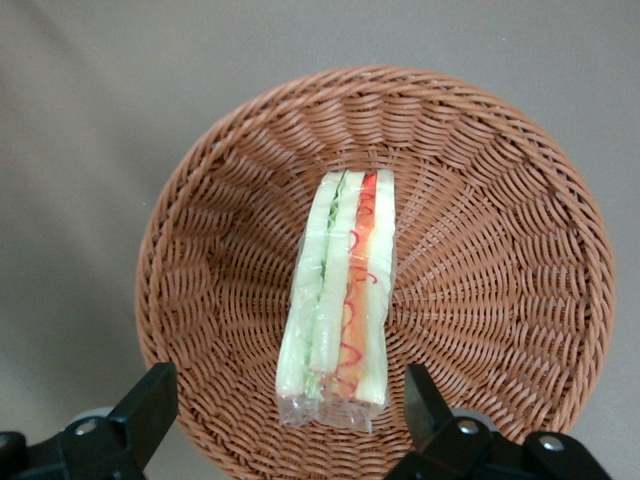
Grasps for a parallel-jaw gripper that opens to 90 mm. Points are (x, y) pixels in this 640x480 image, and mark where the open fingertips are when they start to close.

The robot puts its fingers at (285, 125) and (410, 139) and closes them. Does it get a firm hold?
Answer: No

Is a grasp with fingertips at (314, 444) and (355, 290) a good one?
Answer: No

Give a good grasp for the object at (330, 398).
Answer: [[268, 328], [400, 329]]

